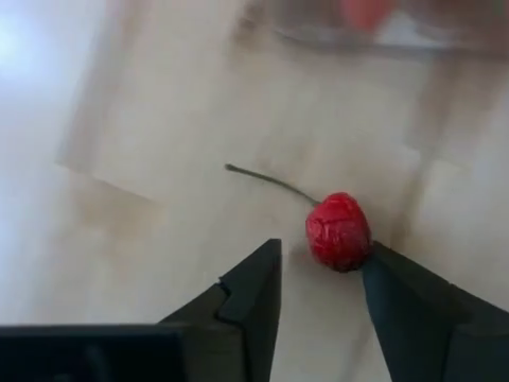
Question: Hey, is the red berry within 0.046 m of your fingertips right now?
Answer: Yes.

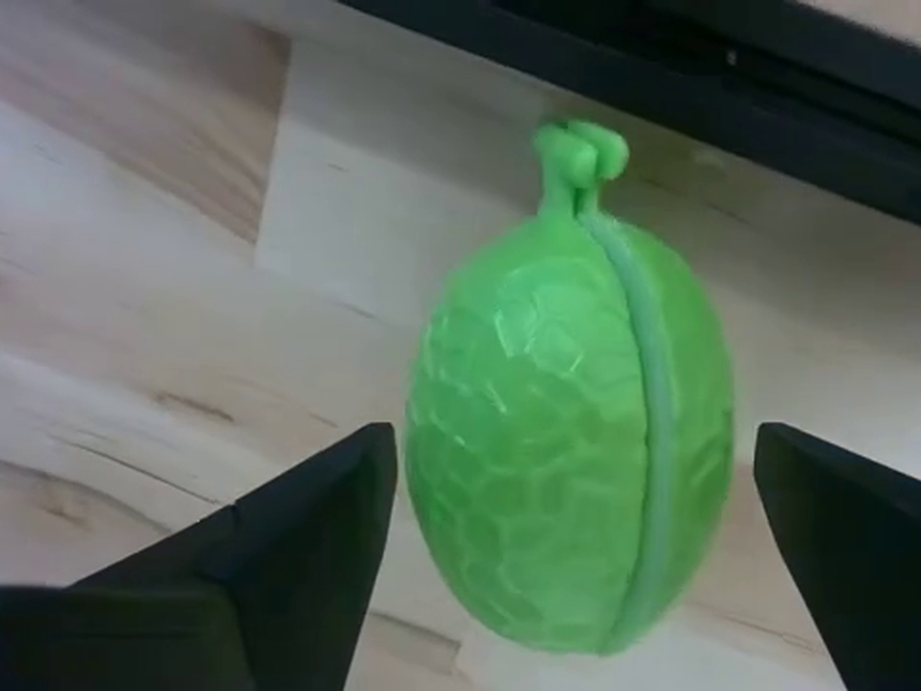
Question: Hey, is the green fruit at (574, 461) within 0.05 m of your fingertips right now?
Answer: Yes.

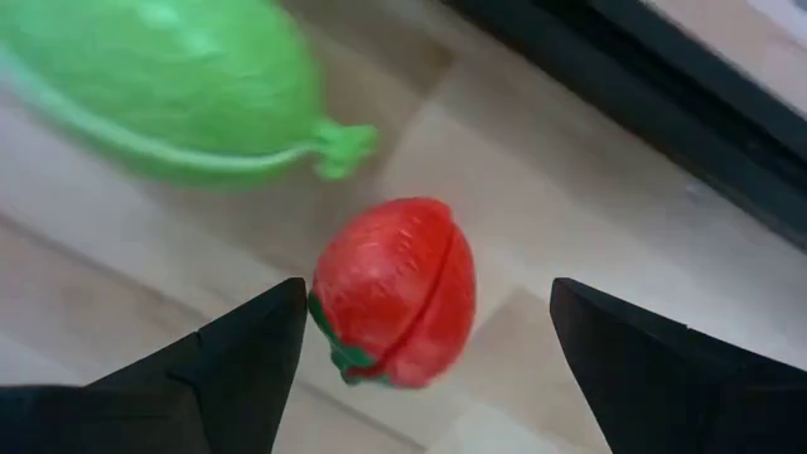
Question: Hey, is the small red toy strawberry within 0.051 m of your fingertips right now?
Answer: Yes.

